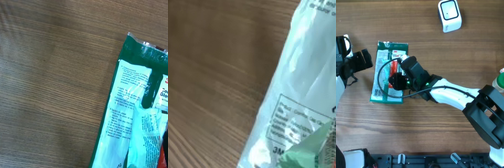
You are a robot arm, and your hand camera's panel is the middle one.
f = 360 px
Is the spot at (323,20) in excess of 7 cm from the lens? Yes.
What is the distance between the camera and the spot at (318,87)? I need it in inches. About 6.2 in.
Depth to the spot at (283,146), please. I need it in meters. About 0.169 m.
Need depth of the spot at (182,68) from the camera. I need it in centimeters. About 29.5 cm.
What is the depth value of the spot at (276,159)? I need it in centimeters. About 17.1 cm.
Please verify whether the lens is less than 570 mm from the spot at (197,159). Yes.
